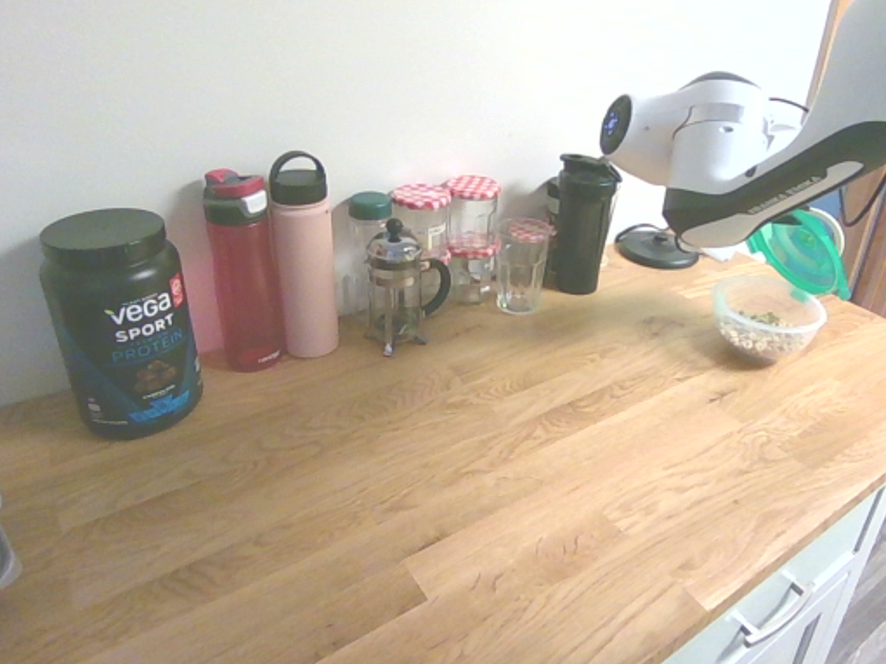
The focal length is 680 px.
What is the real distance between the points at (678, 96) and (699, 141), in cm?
6.2
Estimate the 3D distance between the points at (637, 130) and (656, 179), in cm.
7.4
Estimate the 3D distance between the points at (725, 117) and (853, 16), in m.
0.174
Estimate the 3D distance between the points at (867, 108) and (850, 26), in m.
0.063
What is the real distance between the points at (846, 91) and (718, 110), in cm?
17.1
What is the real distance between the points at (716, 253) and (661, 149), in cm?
20.1
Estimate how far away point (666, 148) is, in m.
0.740
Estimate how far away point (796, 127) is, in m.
0.830
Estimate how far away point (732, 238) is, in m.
0.673
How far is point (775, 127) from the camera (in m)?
0.816
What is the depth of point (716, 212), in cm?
64.5
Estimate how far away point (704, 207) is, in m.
0.652
